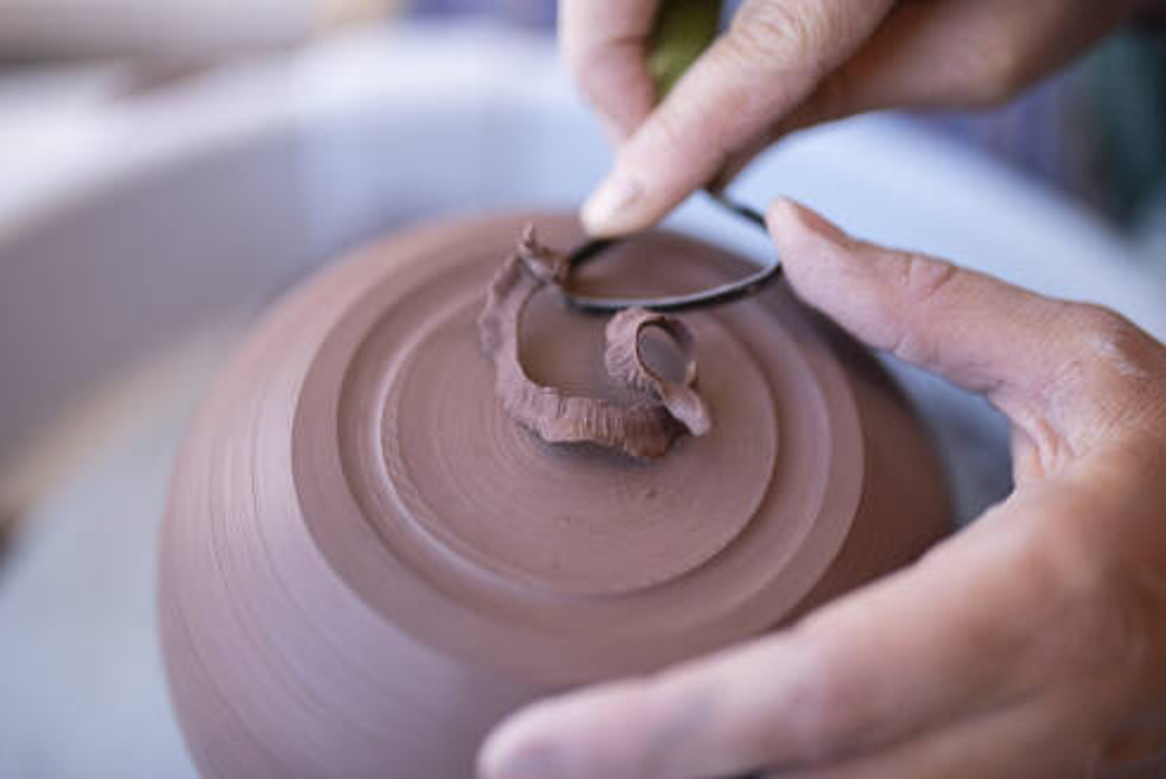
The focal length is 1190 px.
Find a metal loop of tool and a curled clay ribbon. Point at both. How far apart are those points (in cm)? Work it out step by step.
Metal loop of tool: pixel (673, 300), depth ~ 20.9 cm
Curled clay ribbon: pixel (618, 359), depth ~ 19.8 cm
Gap across the image ~ 1.5 cm
Depth gap = 20.9 - 19.8 = 1.1 cm
Total distance = sqrt(gap across the image**2 + depth gap**2) = sqrt(1.5**2 + 1.1**2) = 1.9 cm
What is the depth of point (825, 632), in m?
0.165
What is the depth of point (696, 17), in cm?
24.7
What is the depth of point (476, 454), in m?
0.194
